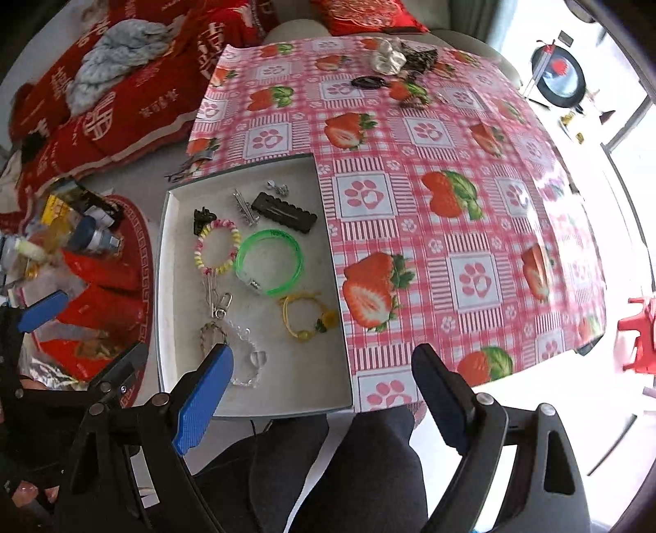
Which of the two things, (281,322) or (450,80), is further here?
(450,80)

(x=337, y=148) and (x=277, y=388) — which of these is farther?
(x=337, y=148)

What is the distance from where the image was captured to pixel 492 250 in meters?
0.276

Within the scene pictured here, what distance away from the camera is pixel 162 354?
23.9 cm

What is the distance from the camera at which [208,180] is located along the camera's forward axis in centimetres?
29.3

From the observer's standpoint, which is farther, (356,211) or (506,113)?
(506,113)

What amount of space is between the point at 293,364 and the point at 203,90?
1119 millimetres

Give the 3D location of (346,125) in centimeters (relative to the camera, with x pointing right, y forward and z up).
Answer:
(3.8, 33.4, 23.6)

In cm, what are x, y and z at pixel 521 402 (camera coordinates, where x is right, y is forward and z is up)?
(78.1, 66.1, -48.0)

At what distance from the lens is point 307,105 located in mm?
352

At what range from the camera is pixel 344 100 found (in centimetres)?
35.0

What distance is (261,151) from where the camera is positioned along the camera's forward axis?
33.2 centimetres

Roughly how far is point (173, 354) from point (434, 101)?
1.911 feet

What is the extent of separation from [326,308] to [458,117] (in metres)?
0.409

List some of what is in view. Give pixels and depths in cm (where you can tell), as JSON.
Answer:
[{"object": "shallow grey tray", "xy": [164, 287], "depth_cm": 26.7}, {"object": "black hair clip", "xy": [285, 213], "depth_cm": 29.2}, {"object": "clear bead bracelet", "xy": [246, 361]}, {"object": "red stool", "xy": [640, 340]}, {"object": "green bangle", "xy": [269, 263]}, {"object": "pink-yellow bead bracelet", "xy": [216, 250]}]

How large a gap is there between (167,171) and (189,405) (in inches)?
51.23

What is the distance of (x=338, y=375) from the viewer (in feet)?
0.810

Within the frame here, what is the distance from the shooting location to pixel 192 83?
2.305 ft
